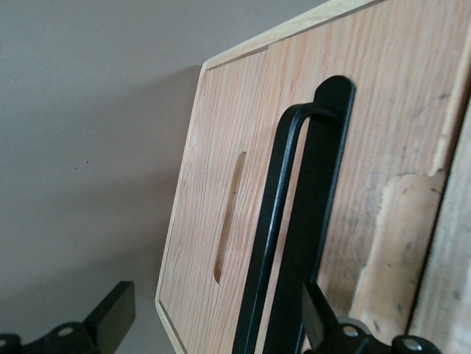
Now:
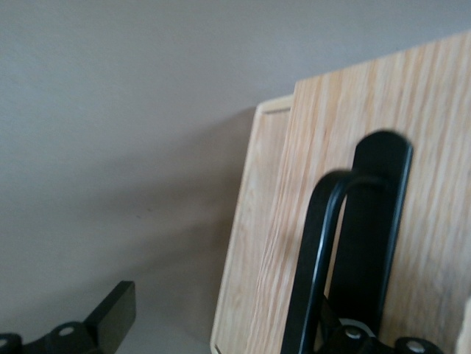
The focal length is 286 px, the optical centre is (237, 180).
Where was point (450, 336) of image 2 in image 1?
moved
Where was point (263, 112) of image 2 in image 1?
[207, 69]
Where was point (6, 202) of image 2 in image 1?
out of view
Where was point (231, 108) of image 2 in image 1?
[173, 63]
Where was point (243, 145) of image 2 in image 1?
[187, 102]
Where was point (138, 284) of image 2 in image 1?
[76, 237]
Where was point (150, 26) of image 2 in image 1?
out of view
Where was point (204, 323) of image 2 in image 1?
[149, 279]
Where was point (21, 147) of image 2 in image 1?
out of view
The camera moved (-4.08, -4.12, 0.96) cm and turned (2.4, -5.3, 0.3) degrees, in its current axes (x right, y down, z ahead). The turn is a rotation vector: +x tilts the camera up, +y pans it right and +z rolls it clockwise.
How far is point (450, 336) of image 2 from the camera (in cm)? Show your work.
Same point in image 1: it moved, so can't triangulate
Depth ≈ 11.1 cm
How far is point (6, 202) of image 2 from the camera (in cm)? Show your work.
Same point in image 1: out of view, so can't triangulate
Depth ≈ 27.7 cm
